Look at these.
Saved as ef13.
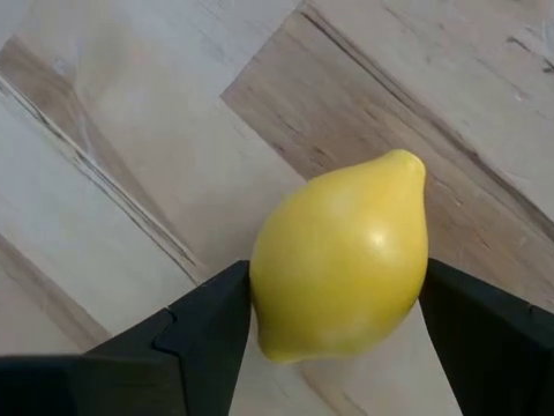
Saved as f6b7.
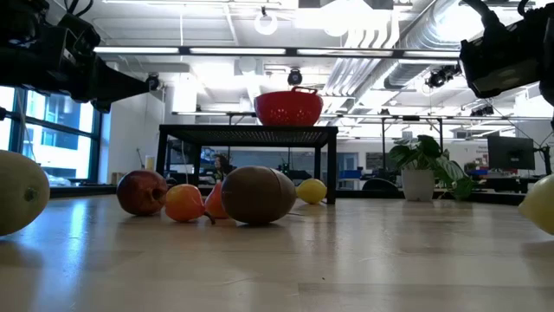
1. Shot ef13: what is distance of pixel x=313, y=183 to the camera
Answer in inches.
roughly 3.9 inches
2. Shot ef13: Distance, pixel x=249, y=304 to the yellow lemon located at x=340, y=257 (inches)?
roughly 1.1 inches
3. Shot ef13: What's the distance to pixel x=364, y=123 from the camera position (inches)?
roughly 4.6 inches
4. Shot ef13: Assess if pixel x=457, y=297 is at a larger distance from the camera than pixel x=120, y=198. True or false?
false
